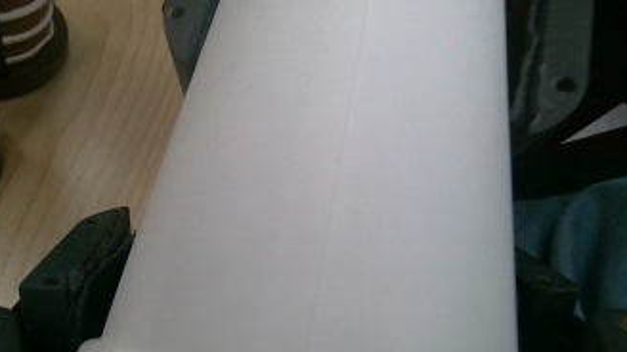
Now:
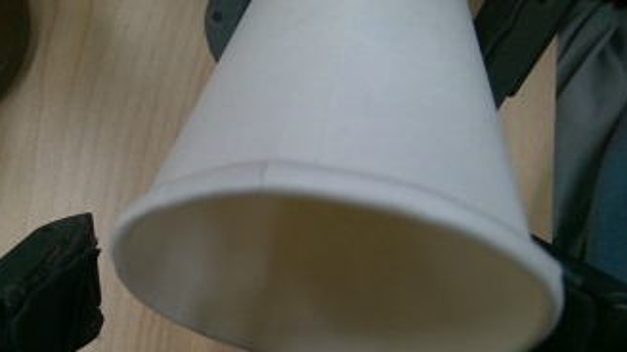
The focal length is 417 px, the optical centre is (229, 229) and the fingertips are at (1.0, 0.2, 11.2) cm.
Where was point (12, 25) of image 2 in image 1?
out of view
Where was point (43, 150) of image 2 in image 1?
out of view
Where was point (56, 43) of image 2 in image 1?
[13, 186]
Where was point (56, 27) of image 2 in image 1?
[16, 174]
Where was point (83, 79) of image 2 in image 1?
[33, 217]
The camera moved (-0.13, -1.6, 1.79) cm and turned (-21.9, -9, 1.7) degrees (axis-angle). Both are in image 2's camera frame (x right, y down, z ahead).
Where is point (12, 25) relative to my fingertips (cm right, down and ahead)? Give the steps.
Match in image 1: out of view, so can't triangulate
Estimated depth ≈ 17.4 cm
Right of the camera ≈ -9.2 cm
Down from the camera ≈ -8.6 cm
Offset = (right, down, depth) − fingertips = (-9.2, -8.6, 17.4) − (1.0, 0.2, 11.2) = (-10.2, -8.8, 6.2) cm
Between the fingers? no
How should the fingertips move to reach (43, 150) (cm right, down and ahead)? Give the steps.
Match in image 1: out of view, so can't triangulate
Estimated depth ≈ 17.9 cm
Right of the camera = (x − centre x) × depth ÷ focal length = (43 − 229) × 17.9 ÷ 417 = -8.0 cm
Down from the camera = (y − centre y) × depth ÷ focal length = (150 − 229) × 17.9 ÷ 417 = -3.4 cm
Offset = (right, down, depth) − fingertips = (-8.0, -3.4, 17.9) − (1.0, 0.2, 11.2) = (-9.0, -3.6, 6.7) cm
Between the fingers? no
